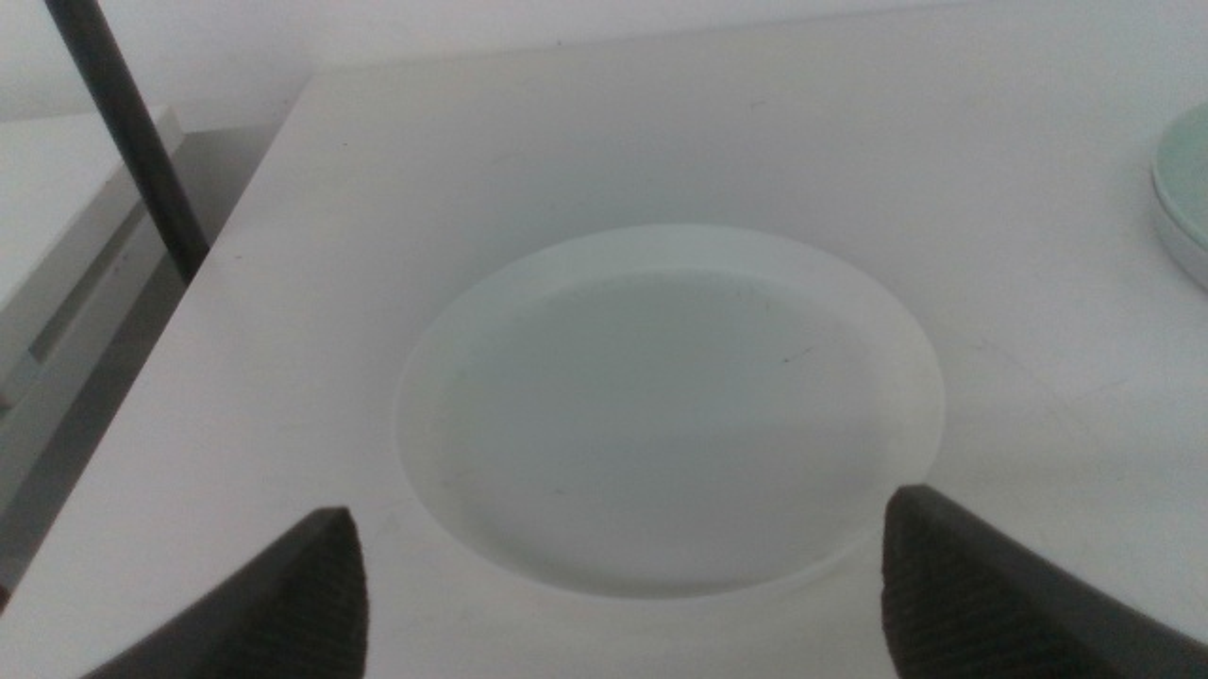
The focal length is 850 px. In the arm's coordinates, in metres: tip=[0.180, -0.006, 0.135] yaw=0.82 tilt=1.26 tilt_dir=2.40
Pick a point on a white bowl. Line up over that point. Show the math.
White bowl: pixel (671, 406)
Going straight down, the gripper lands: below the image
Gap right in the image ≈ 0.016 m
Gap up in the image ≈ 0.152 m
Image right, in the arm's axes = (cos(yaw), sin(yaw)) = (cos(0.82), sin(0.82)) = (0.682, 0.731)
Image up, in the arm's axes = (-sin(yaw), cos(yaw)) = (-0.731, 0.682)
Move = gap right × image right + gap up × image up = 0.016 × (0.682, 0.731) + 0.152 × (-0.731, 0.682) = (-0.100, 0.115) m
New position = tip + move = (0.180, -0.006) + (-0.100, 0.115) = (0.080, 0.109) m
Distance to move = √((-0.100)² + 0.115²) = 0.152 m
Lined up before the move (within 0.02 m)? 0.152 ≥ 0.02, so no
